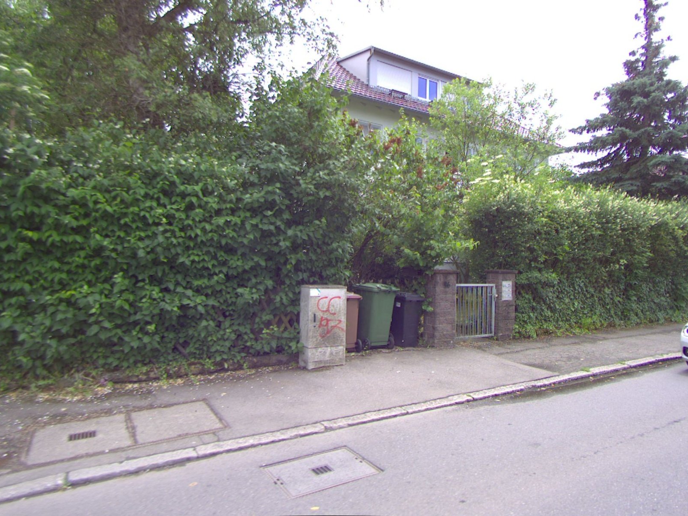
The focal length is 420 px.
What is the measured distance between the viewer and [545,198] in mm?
8958

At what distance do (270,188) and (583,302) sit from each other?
27.4 ft

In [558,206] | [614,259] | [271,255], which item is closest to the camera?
[271,255]

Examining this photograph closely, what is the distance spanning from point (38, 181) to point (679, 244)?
15.0 metres

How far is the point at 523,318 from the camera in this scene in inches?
355

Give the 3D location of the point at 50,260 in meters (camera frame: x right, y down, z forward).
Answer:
(-3.22, 0.03, 4.56)

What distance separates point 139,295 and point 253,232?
1.59m

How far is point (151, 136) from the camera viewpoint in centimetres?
546

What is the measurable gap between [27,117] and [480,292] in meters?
7.58

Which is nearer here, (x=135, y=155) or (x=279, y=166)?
(x=135, y=155)

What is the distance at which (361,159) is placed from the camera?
240 inches

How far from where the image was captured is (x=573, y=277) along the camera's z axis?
10.0m

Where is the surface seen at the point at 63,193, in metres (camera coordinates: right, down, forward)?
(-3.06, -0.68, 4.53)

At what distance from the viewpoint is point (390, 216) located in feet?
27.8

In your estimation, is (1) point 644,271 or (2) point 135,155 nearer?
(2) point 135,155

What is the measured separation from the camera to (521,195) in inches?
342

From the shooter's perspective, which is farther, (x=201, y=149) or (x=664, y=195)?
(x=664, y=195)

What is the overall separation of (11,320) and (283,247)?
124 inches

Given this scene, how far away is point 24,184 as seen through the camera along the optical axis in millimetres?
4392

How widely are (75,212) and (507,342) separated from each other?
7239 mm

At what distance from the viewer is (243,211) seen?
5.51 meters

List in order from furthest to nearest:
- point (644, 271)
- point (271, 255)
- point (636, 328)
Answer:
point (644, 271) > point (636, 328) > point (271, 255)

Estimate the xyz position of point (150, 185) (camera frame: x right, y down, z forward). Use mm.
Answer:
(-2318, -828, 5008)
